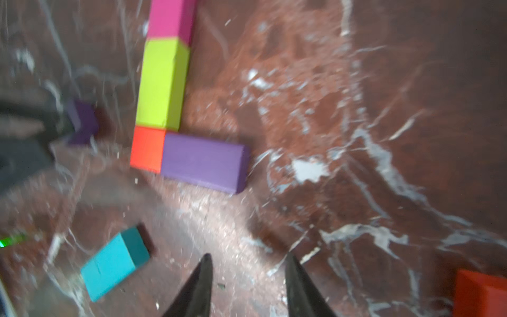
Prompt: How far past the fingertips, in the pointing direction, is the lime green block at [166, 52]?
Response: For the fingertips to be even with the lime green block at [166, 52], the arm must advance 0.084 m.

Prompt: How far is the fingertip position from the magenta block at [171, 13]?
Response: Measured at the fingertips, my distance to the magenta block at [171, 13] is 0.160 m.

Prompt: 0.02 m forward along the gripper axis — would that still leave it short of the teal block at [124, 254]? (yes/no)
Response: yes

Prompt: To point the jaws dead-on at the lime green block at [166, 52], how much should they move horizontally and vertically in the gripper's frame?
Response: The in-plane displacement from the gripper axis to the lime green block at [166, 52] amounts to 0.060 m to the left and 0.095 m up.

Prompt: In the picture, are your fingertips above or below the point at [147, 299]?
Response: The fingertips appear above the point at [147, 299] in the picture.

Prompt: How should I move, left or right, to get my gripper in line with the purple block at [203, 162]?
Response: To reach the purple block at [203, 162], the hand has to go left.

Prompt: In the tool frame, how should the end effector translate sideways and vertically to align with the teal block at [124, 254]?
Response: Aligning the claw with the teal block at [124, 254] in the gripper's own frame takes 0.098 m to the left and 0.037 m down.

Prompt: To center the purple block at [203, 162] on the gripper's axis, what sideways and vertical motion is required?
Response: To line the gripper up with the purple block at [203, 162] in its own frame, it should move 0.030 m to the left and 0.034 m up.

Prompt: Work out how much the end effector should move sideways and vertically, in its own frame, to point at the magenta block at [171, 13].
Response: In the gripper's frame, pointing the fingers straight at the magenta block at [171, 13] calls for a shift of 0.056 m to the left and 0.118 m up.

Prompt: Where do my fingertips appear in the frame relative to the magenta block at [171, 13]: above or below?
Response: The fingertips appear below the magenta block at [171, 13] in the frame.

